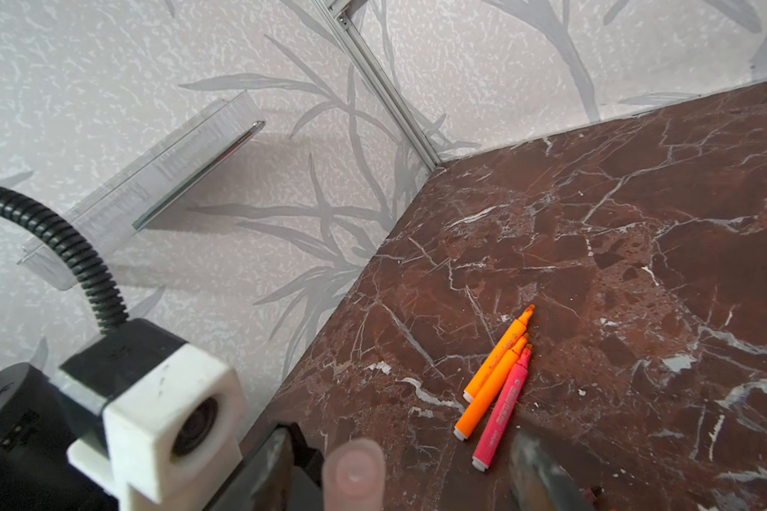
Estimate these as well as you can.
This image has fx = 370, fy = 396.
Query: Would a left-to-right scan of this photo reach the translucent pinkish pen cap seen at 353,469 before the pink pen seen at 515,380?
Result: yes
Query: If a reach ended at the pink pen seen at 515,380 instead of the translucent pinkish pen cap seen at 353,469, which way must the arm go to fix it, right or left?
Result: left
Query: Does reaching the translucent pinkish pen cap seen at 353,469 with the camera take a longer move than reaching the pink pen seen at 515,380?
Result: no
